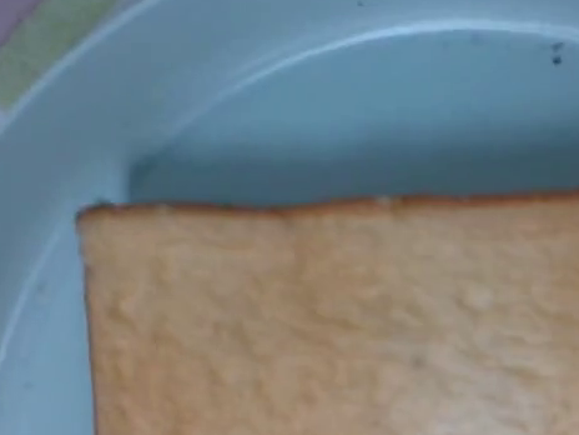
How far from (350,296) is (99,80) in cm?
5.2

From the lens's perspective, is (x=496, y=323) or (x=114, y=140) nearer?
(x=496, y=323)

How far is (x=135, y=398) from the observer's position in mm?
176

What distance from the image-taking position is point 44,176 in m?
0.19

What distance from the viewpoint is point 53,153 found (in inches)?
7.29

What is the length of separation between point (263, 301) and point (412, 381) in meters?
0.03

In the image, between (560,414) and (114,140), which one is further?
(114,140)

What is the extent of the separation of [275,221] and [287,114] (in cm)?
2.4

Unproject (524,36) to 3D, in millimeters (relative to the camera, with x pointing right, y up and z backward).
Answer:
(36, 28, -174)

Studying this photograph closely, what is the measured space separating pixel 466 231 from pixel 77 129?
0.212ft

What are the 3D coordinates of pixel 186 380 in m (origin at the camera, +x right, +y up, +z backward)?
(-0.016, -0.025, -0.174)

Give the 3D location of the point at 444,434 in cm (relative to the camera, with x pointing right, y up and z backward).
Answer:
(2.3, -3.2, -16.3)

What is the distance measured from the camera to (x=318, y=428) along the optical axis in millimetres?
168

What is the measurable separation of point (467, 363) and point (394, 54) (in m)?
0.05

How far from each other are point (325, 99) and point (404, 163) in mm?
17

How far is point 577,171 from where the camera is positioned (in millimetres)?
174

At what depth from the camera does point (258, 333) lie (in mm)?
171

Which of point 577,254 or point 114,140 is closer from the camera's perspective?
point 577,254

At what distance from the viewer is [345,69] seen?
0.601 ft

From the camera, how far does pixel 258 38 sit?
18.2 cm

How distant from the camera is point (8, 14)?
195 millimetres
